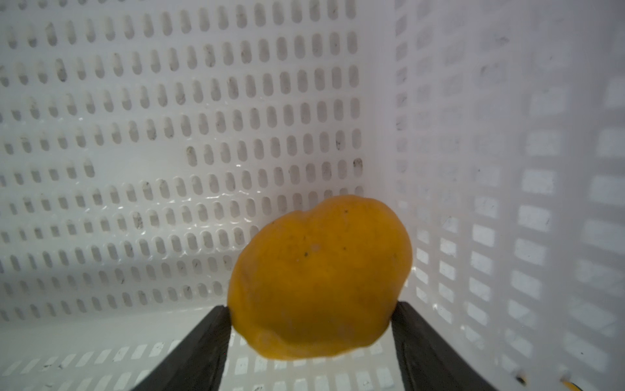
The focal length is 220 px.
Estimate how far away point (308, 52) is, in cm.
12.2
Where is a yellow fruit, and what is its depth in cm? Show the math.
Position in the image: (321, 271)
Opposite edges: (230, 310), (412, 252)
Apparent span = √((412 - 230)² + (310 - 252)²) = 191 px
Real span ≈ 7.8 cm
Depth = focal length × real span / apparent span = 220 × 7.8 / 191 = 9.0 cm
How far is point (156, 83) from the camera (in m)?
0.12
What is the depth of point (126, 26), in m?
0.11
